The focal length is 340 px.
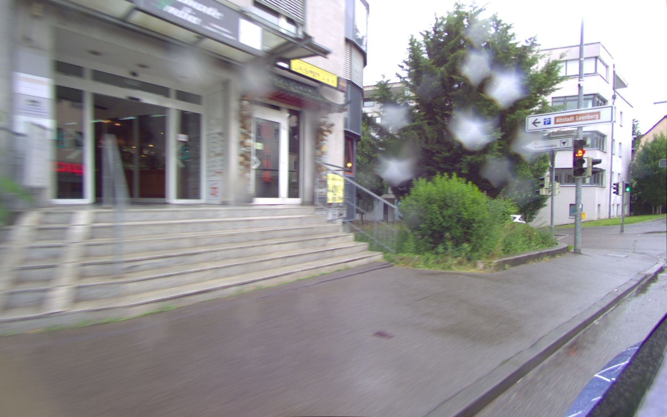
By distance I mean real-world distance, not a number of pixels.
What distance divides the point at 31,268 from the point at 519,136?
15.1 meters

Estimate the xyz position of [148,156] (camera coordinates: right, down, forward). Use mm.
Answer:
(-5034, -1281, 9630)

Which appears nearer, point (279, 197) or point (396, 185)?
point (279, 197)

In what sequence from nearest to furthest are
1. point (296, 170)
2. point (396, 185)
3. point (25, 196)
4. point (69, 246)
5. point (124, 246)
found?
point (69, 246)
point (124, 246)
point (25, 196)
point (296, 170)
point (396, 185)

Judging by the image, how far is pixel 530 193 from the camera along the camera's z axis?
83.9 feet

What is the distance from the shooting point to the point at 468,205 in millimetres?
8019

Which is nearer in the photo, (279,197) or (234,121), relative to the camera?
(234,121)

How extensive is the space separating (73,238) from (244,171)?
13.6 feet

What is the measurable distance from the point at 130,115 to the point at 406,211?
8327 millimetres

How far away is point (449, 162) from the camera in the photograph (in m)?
13.9

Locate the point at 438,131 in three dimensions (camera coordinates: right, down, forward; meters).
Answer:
(4.58, -2.95, 14.45)

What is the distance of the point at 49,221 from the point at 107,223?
0.75 metres

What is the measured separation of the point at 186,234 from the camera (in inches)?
193

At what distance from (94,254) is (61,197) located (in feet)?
10.7

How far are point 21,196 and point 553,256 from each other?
37.3 ft

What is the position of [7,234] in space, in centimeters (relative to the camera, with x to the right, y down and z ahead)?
(-376, 34, 404)

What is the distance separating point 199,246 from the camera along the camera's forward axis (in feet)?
16.4

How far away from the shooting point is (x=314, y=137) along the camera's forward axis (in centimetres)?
981

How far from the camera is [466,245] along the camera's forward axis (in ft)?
23.6

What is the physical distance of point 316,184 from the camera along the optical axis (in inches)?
377

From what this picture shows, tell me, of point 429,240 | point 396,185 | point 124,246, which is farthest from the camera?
point 396,185

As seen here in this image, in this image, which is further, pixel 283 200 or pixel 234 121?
pixel 283 200

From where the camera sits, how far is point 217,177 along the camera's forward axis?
27.1 feet
